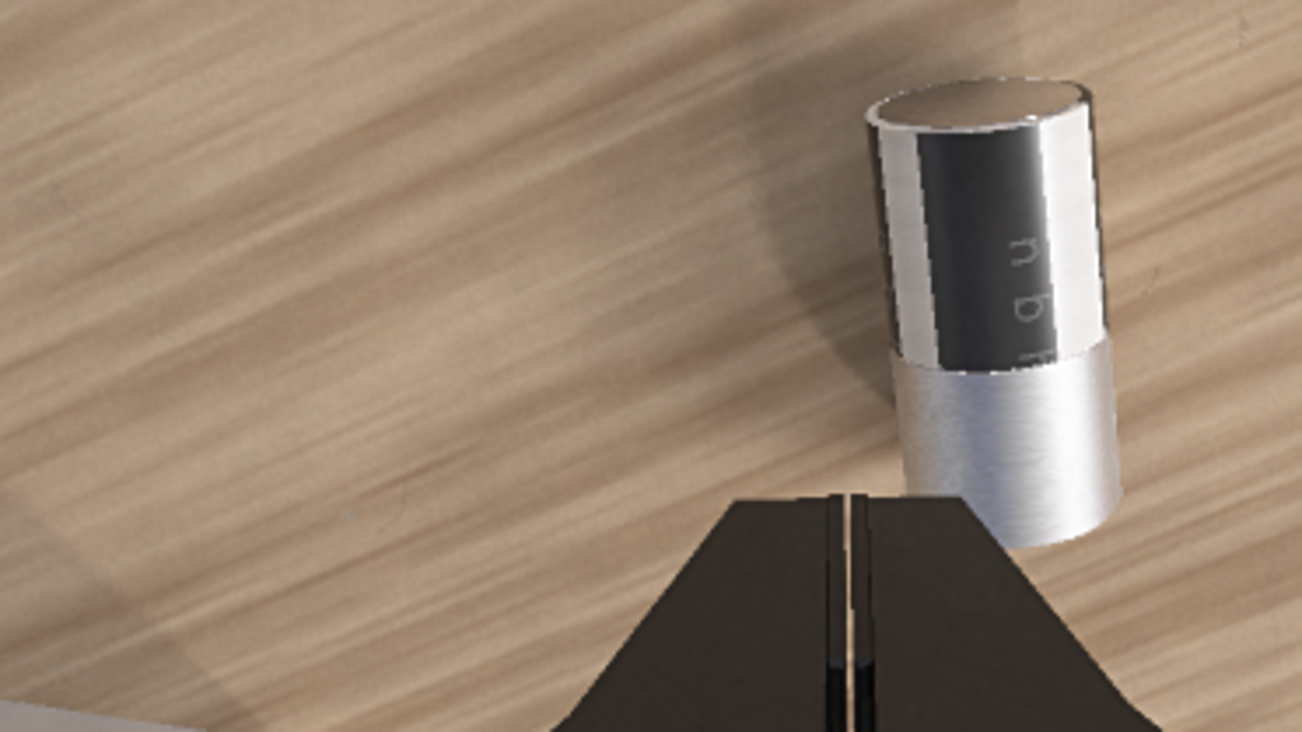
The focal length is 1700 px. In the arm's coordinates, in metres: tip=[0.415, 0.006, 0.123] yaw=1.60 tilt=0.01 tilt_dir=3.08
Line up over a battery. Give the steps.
Battery: pixel (999, 302)
Going straight down, the gripper lands at: (843, 238)
Gap right in the image ~ 0.017 m
Gap up in the image ~ 0.001 m
Image right, in the arm's axes = (cos(yaw), sin(yaw)) = (cos(1.60), sin(1.60)) = (-0.029, 1.000)
Image up, in the arm's axes = (-sin(yaw), cos(yaw)) = (-1.000, -0.029)
Move = gap right * image right + gap up * image up = 0.017 * (-0.029, 1.000) + 0.001 * (-1.000, -0.029) = (-0.001, 0.017) m
Target = tip + move = (0.415, 0.006) + (-0.001, 0.017) = (0.414, 0.023) m
Length of the move = sqrt((-0.001)**2 + 0.017**2) = 0.017 m
Lined up before moving (within 0.02 m)? 0.017 < 0.02, so yes
